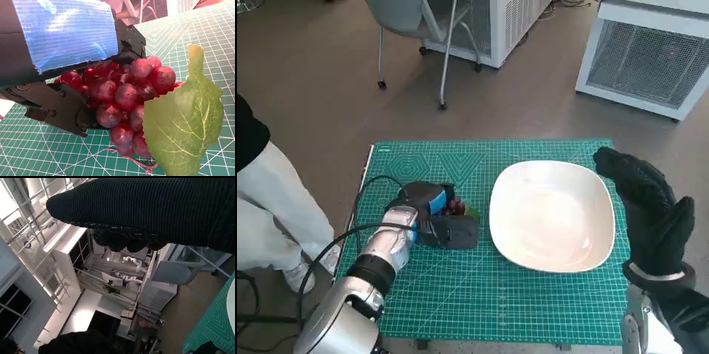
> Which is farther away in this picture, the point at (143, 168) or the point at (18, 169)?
The point at (18, 169).
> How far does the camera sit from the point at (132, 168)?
About 10.8 cm.
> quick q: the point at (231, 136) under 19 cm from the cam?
Yes.
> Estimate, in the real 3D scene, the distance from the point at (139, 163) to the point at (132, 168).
About 0.7 cm.
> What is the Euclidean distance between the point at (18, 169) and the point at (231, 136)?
About 19.0 cm.
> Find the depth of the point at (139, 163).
About 10.9 cm.
